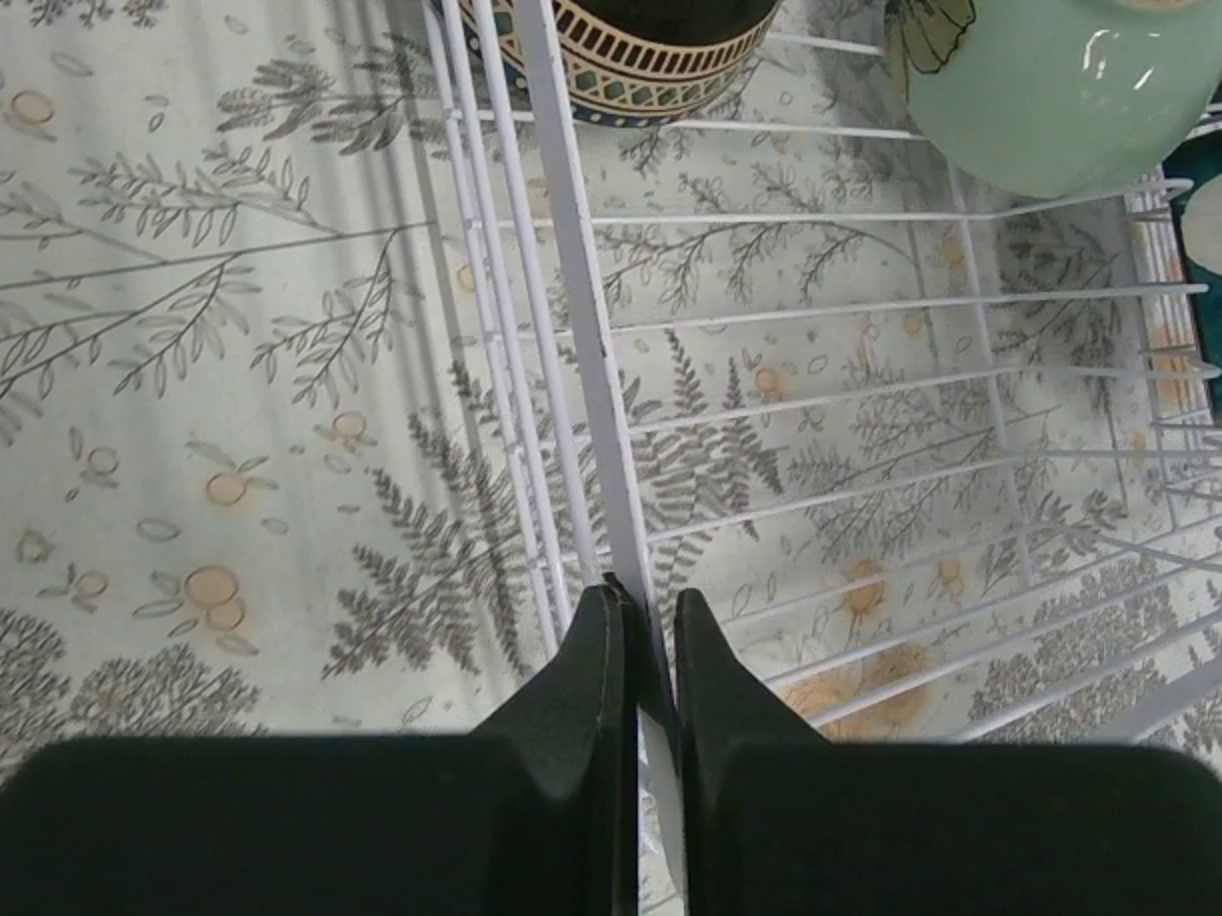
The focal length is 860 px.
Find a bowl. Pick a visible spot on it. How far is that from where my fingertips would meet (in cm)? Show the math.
Where the fingertips would meet: pixel (657, 597), depth ≈ 14.9 cm
Bowl: pixel (1057, 89), depth ≈ 25.8 cm
Ahead = object depth - fingertip depth = 25.8 - 14.9 = 10.9 cm
Right of the fingertips ≈ 11.9 cm
Down from the fingertips ≈ -14.0 cm
Distance = √(ahead² + right² + down²) = √(10.9² + 11.9² + (-14.0)²) = 21.4 cm
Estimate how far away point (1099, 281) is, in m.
0.405
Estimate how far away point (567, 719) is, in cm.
8.7
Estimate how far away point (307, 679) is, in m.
0.217
